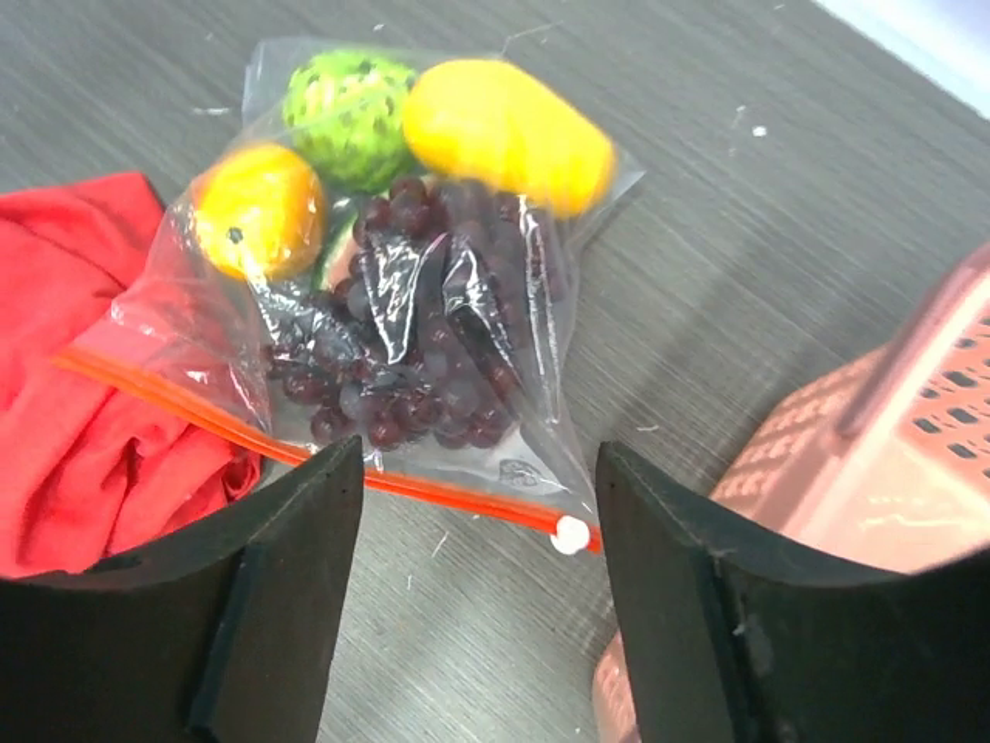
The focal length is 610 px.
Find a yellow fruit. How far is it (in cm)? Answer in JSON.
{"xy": [259, 205], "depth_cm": 26.2}
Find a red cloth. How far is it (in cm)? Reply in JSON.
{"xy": [104, 472], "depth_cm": 27.9}
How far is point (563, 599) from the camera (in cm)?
33.6
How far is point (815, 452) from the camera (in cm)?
20.0
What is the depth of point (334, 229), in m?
0.285
